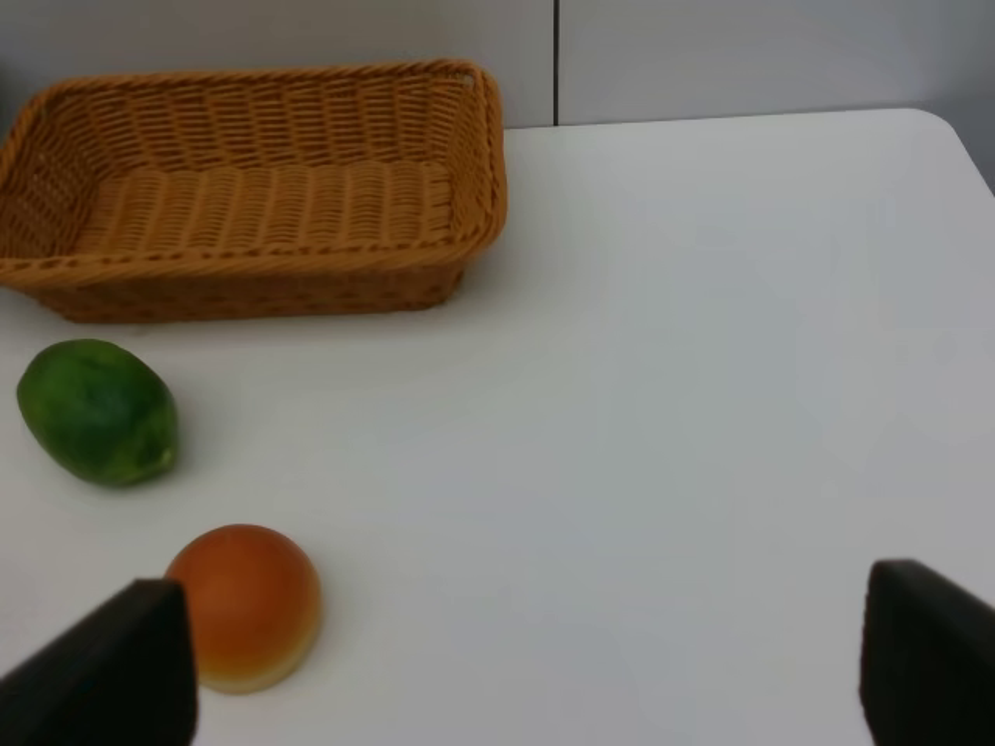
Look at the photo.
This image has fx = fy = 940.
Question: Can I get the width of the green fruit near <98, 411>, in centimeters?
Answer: 8 cm wide.

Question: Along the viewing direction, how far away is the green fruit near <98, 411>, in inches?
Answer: Maybe 17 in.

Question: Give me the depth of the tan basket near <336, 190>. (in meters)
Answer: Somewhere near 0.64 m.

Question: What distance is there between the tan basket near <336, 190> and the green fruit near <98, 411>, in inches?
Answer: approx 10 in

